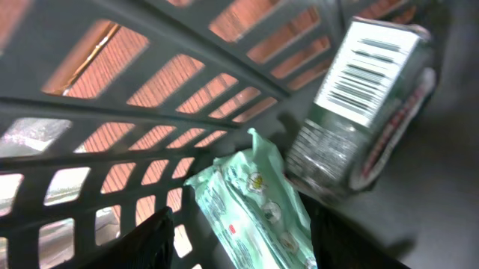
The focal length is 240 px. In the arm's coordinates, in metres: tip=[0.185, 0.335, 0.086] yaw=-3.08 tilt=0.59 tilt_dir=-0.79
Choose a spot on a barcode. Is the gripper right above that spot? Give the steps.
Barcode: at (378, 45)
Spot straight below the gripper: (266, 198)
Error right in the picture ≈ 0.047 m
Error up in the picture ≈ 0.063 m
Picture right, in the arm's axes = (cos(yaw), sin(yaw)) = (cos(-3.08), sin(-3.08)) = (-0.998, -0.062)
Picture up, in the arm's axes = (-sin(yaw), cos(yaw)) = (0.062, -0.998)
Move = error right × picture right + error up × picture up = 0.047 × (-0.998, -0.062) + 0.063 × (0.062, -0.998) = (-0.043, -0.066) m
New position = tip + move = (0.185, 0.335) + (-0.043, -0.066) = (0.142, 0.269) m
Distance to move = √((-0.043)² + (-0.066)²) = 0.079 m
Lined up (within 0.02 m)? 0.079 ≥ 0.02, so no
